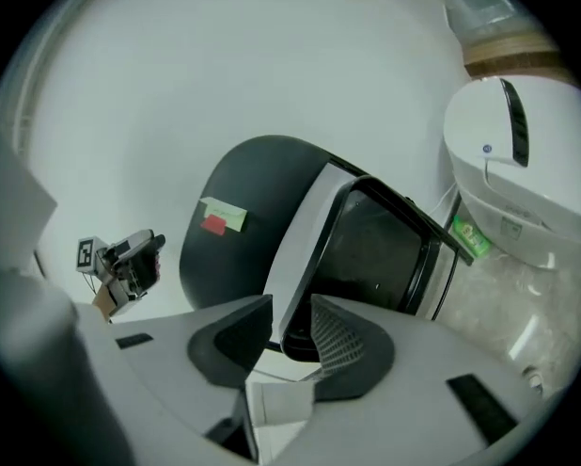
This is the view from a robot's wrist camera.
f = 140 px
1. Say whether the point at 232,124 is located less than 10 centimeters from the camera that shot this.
no
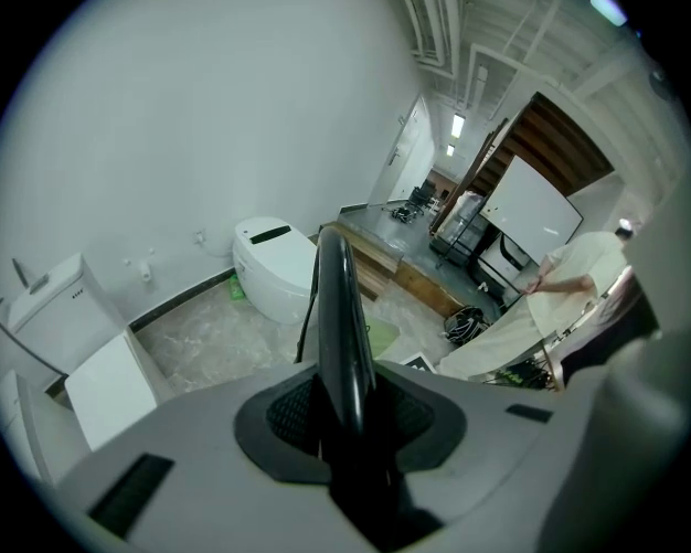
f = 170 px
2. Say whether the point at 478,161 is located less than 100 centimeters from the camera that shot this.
no
